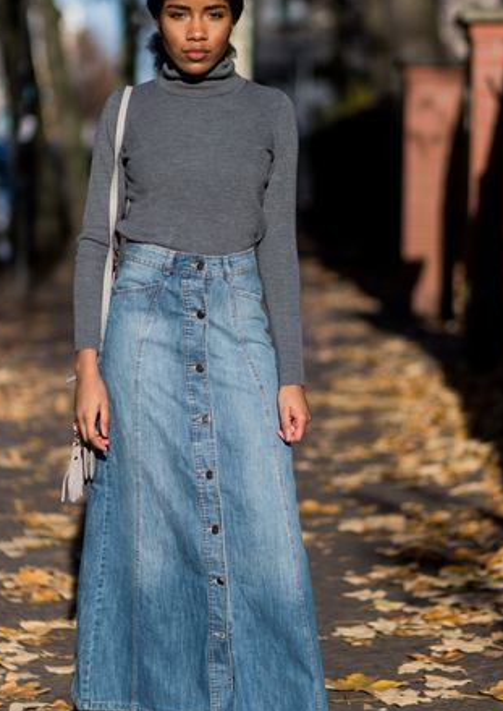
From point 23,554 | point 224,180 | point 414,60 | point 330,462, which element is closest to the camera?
point 224,180

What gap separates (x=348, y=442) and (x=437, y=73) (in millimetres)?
7906

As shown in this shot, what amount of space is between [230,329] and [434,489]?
189 inches

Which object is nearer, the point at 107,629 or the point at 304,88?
the point at 107,629

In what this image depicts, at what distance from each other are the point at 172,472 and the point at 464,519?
13.3 ft

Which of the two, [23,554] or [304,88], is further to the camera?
[304,88]

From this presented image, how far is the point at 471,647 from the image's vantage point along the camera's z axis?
606cm

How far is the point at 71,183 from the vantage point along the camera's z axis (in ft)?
103

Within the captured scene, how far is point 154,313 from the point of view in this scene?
453cm

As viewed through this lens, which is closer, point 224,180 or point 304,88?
point 224,180

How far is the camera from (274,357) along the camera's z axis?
458 centimetres

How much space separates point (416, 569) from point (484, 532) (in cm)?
79

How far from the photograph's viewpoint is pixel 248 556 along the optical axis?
4502mm

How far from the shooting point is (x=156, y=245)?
4.52 m

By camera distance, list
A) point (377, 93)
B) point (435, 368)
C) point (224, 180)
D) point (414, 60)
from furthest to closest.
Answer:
point (377, 93) → point (414, 60) → point (435, 368) → point (224, 180)

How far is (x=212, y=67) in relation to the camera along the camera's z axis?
449 cm

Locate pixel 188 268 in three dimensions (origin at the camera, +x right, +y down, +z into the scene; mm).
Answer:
(-156, -216, 4509)

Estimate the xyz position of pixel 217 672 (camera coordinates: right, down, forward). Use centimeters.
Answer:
(-8, 78, 452)

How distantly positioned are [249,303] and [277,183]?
0.31 m

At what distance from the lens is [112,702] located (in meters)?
4.58

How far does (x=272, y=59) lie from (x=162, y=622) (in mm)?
61452

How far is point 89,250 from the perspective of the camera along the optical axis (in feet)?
14.8

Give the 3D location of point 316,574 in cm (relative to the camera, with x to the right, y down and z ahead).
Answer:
(26, 88, 735)
